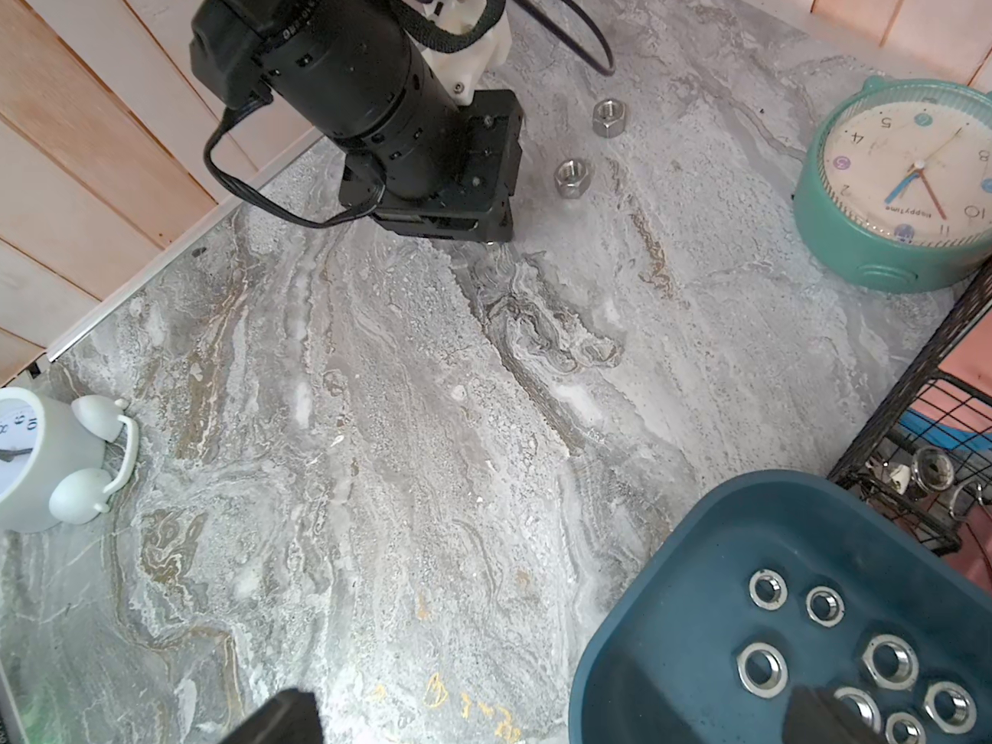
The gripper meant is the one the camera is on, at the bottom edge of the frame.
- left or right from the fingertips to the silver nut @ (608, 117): right
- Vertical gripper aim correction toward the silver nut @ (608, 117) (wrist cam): up
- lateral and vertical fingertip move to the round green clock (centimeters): right by 21.9, up by 7.4
